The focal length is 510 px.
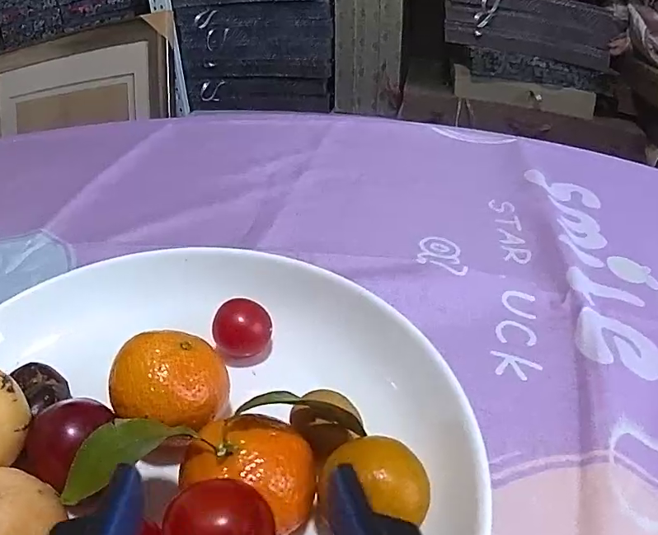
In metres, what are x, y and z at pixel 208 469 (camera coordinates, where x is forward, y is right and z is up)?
(0.143, -0.036, -0.062)

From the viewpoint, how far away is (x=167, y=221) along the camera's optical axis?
0.36 meters

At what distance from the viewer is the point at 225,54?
1.20m

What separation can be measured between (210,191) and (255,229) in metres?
0.08

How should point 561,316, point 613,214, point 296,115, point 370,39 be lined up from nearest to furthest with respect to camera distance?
1. point 561,316
2. point 613,214
3. point 296,115
4. point 370,39

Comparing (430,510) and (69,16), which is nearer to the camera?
(430,510)

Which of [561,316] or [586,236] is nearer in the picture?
[561,316]

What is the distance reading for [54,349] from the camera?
228 millimetres

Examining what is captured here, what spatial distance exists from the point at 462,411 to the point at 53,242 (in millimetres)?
320

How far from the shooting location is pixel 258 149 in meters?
0.47

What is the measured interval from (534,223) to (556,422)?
183 mm

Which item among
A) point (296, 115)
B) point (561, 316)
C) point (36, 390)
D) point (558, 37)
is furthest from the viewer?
point (558, 37)

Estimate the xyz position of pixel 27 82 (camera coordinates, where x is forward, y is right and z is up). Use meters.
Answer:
(1.179, -0.805, 0.560)

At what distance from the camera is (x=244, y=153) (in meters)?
0.47

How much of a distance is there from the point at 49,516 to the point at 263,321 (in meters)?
0.13

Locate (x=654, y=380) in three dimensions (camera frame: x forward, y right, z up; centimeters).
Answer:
(23.7, 18.6, -5.2)

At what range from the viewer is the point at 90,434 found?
15.3cm

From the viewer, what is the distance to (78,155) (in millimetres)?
504

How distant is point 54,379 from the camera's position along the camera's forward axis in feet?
0.65

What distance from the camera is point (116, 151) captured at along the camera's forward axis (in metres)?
0.50

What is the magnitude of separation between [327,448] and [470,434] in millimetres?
51

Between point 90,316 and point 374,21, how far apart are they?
3.592 feet
